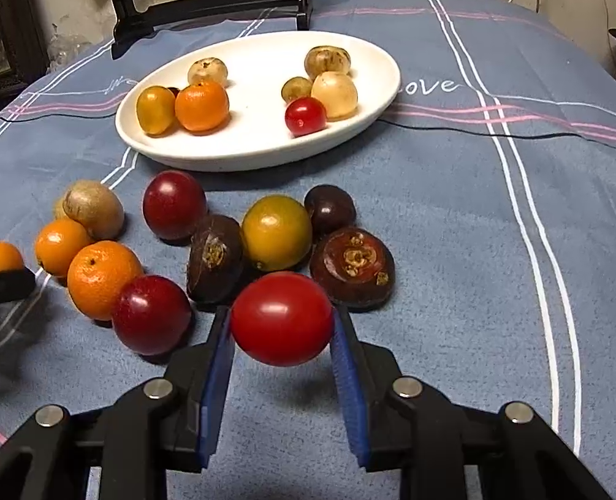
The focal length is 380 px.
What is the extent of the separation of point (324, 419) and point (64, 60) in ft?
5.570

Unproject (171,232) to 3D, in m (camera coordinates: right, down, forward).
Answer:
(-0.080, -0.010, 0.212)

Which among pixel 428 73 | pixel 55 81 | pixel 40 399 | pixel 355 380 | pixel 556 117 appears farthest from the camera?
pixel 55 81

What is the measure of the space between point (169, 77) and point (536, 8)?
1.177 m

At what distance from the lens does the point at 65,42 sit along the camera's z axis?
48.89 inches

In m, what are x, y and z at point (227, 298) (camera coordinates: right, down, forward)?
(-0.041, 0.025, 0.188)

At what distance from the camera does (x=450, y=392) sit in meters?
0.146

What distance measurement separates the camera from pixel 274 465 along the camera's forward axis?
0.435 ft

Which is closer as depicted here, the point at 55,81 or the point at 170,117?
the point at 170,117

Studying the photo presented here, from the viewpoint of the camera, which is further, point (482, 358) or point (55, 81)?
point (55, 81)

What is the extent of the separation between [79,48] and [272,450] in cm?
176.1

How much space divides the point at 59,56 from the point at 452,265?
173.4cm

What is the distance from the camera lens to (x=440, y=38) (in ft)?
1.332

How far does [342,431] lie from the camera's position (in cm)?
14.3

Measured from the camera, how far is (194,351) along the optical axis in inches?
3.62

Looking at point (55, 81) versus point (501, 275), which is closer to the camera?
point (501, 275)

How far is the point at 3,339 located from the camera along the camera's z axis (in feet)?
0.579

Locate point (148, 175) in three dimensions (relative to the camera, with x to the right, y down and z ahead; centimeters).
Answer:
(-12.6, -5.8, 27.6)

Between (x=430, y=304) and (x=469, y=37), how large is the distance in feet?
1.314

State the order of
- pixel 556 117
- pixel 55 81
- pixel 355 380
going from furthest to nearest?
pixel 55 81
pixel 556 117
pixel 355 380

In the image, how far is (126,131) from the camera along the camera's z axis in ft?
0.893

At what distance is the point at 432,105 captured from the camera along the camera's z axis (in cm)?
29.7

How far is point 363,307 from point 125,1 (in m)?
0.700
